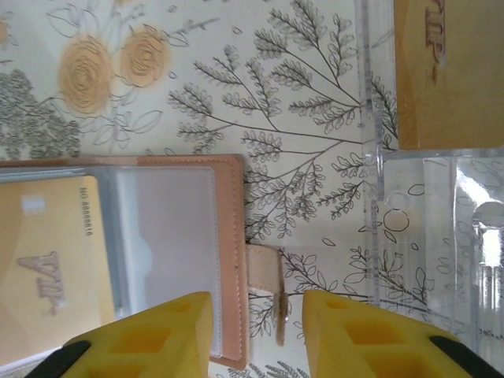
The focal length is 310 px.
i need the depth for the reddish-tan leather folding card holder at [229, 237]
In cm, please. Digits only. 14.6
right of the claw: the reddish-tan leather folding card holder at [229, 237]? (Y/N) N
